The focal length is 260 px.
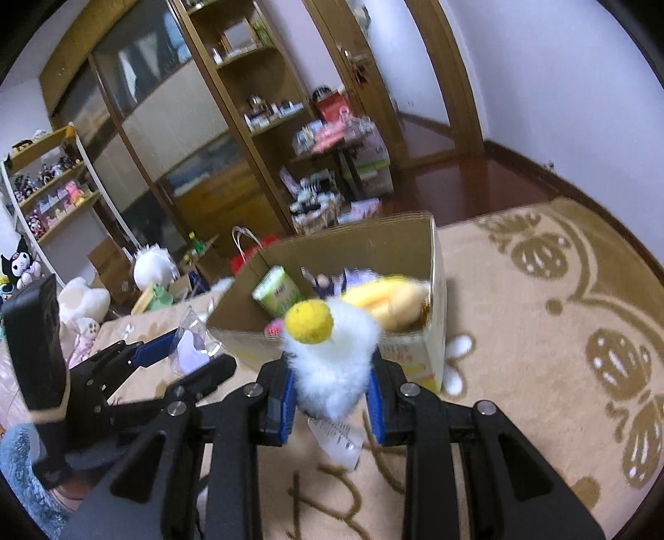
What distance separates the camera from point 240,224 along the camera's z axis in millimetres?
1513

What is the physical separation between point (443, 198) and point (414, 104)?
1.154m

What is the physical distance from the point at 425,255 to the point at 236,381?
0.303 metres

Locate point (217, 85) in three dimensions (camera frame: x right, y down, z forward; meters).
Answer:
(-0.566, -0.939, 0.915)

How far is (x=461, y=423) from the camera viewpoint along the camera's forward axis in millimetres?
63

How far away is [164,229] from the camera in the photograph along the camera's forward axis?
1.566m

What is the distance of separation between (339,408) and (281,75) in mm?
1571

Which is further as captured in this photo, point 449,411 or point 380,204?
point 380,204

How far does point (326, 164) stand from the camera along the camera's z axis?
4.766ft

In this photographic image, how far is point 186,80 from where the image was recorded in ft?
2.865

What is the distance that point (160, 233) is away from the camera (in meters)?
1.589

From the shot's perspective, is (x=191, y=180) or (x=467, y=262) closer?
(x=467, y=262)

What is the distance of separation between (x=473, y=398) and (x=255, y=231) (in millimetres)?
1529

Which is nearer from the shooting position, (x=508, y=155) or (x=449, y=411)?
(x=449, y=411)

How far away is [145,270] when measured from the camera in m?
0.959

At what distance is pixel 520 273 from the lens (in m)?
0.261

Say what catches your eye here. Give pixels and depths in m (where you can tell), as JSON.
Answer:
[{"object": "beige patterned blanket", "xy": [560, 332]}, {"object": "box", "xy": [436, 266], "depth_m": 0.196}, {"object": "yellow plush", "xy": [386, 299], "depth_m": 0.162}, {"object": "fluffy white toy", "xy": [334, 362], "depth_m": 0.088}, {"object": "green carton", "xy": [280, 293], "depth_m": 0.334}]

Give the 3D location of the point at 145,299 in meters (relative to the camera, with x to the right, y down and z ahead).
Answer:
(-0.760, 0.096, 0.840)
